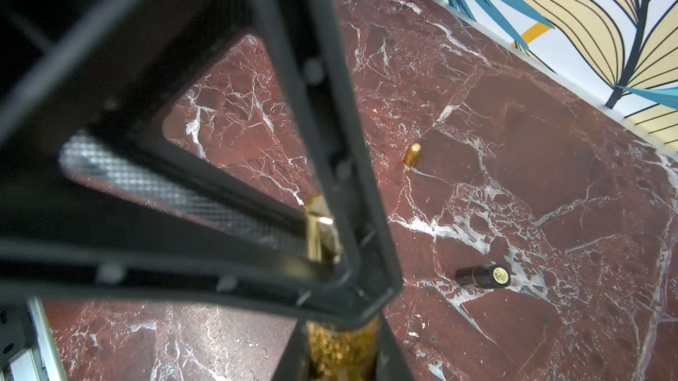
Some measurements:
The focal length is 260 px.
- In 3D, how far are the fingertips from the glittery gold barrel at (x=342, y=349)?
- 30mm
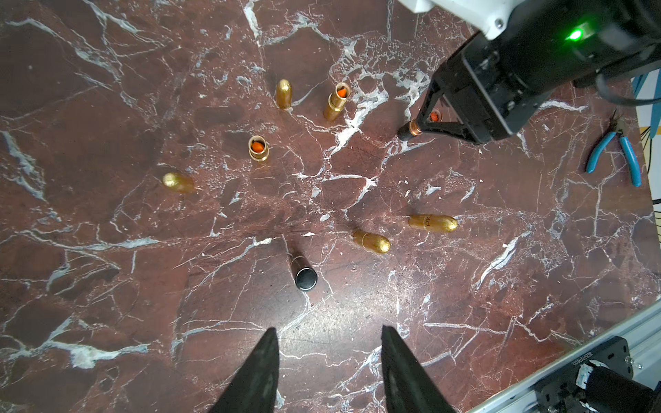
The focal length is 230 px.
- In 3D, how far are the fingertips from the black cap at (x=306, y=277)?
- 107mm
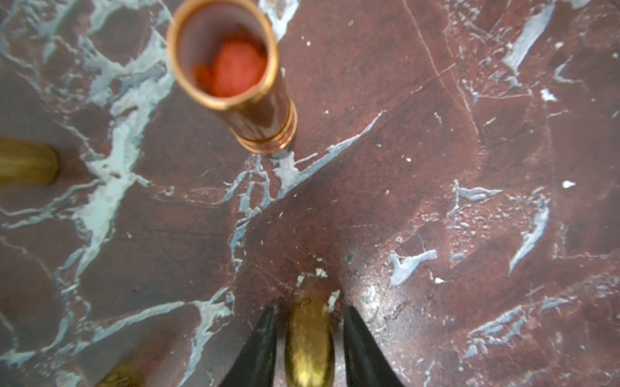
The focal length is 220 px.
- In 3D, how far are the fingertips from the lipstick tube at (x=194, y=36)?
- 97mm
